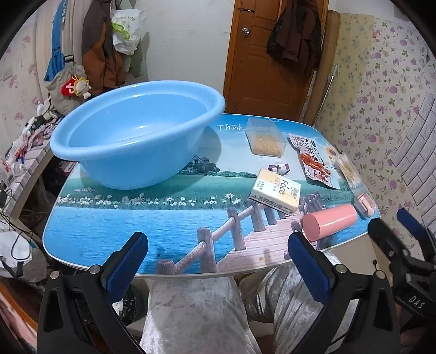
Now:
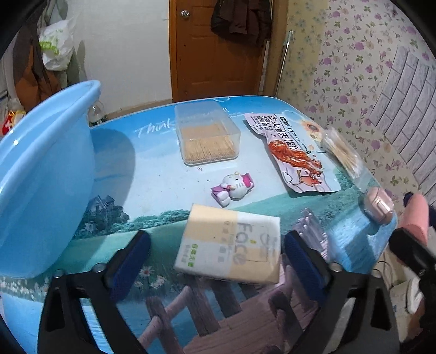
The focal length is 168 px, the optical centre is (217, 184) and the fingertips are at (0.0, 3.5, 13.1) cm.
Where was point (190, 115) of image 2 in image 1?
[257, 126]
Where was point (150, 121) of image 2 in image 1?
[227, 123]
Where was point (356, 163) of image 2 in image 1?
[355, 178]
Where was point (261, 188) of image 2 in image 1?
[293, 174]
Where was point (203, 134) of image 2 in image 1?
[266, 139]
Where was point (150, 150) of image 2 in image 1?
[229, 140]
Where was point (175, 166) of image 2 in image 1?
[246, 153]
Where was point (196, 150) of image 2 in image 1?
[260, 147]
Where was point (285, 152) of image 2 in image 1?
[309, 160]
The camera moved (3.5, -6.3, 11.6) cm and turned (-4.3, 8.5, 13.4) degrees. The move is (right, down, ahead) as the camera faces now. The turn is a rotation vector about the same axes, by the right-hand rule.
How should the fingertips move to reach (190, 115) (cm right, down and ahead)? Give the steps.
In image 1: (257, 126)
Lens distortion: too large to triangulate
Estimated depth ≈ 18.8 cm
Right of the camera ≈ -3.2 cm
Down from the camera ≈ -8.3 cm
Offset = (right, down, depth) - fingertips = (-3.2, -8.3, 18.8) - (0.0, 3.5, 13.1) = (-3.2, -11.8, 5.7) cm
Would the fingertips close on that exact spot? no
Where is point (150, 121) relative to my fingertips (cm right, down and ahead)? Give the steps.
In image 1: (227, 123)
Lens distortion: too large to triangulate
Estimated depth ≈ 23.0 cm
Right of the camera ≈ -10.3 cm
Down from the camera ≈ -9.7 cm
Offset = (right, down, depth) - fingertips = (-10.3, -9.7, 23.0) - (0.0, 3.5, 13.1) = (-10.3, -13.2, 9.9) cm
Would the fingertips close on that exact spot? no
